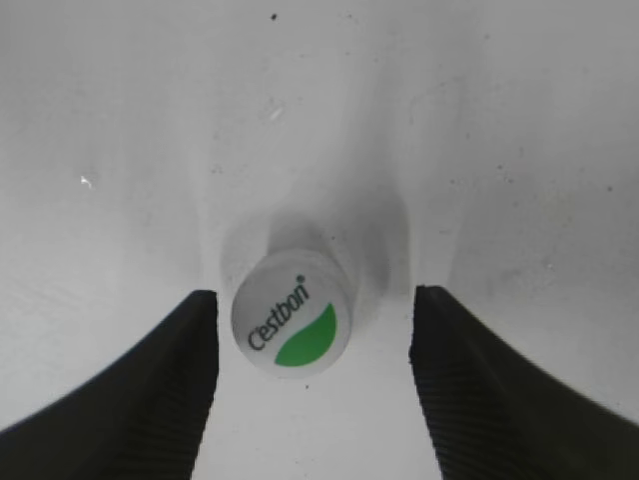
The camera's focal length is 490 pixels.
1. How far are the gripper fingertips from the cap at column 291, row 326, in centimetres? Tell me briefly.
0.7cm in a straight line.
